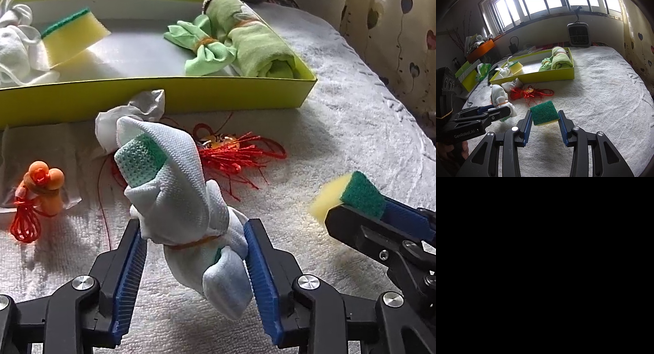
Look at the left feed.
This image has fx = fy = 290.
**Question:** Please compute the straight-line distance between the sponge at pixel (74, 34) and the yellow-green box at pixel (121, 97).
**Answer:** 68 millimeters

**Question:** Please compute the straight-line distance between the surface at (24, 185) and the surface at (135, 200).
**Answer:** 64 millimeters

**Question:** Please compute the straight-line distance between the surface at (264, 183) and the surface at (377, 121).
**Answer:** 201 millimeters

